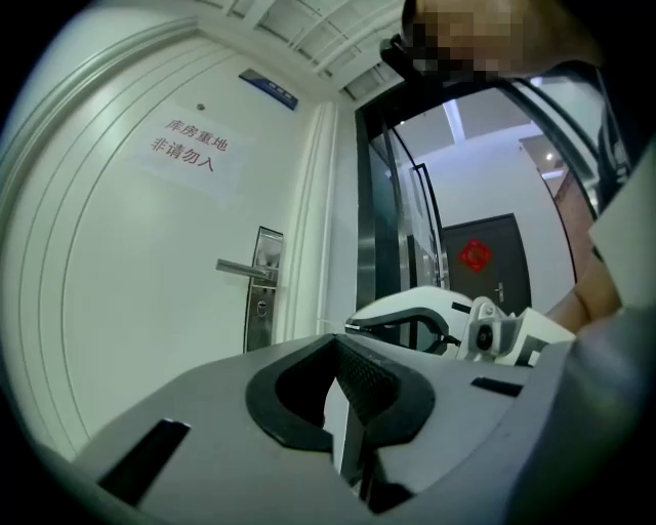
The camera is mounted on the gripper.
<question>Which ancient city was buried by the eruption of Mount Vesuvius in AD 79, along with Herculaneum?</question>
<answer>The Roman city of Pompeii was buried by that eruption.</answer>
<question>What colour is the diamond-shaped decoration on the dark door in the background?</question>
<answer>The diamond-shaped decoration is red.</answer>
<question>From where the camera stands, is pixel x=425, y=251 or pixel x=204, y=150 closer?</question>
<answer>pixel x=204, y=150</answer>
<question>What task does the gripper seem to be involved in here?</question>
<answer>It seems to be approaching a closed door, perhaps to turn its handle and open it.</answer>
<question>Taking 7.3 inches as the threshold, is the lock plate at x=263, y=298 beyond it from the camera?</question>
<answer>Yes</answer>
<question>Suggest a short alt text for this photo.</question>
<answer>Gripper facing a white storeroom door</answer>
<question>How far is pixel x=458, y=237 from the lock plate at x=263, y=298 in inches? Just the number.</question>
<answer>166.2</answer>
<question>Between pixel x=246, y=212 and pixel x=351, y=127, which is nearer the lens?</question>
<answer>pixel x=246, y=212</answer>
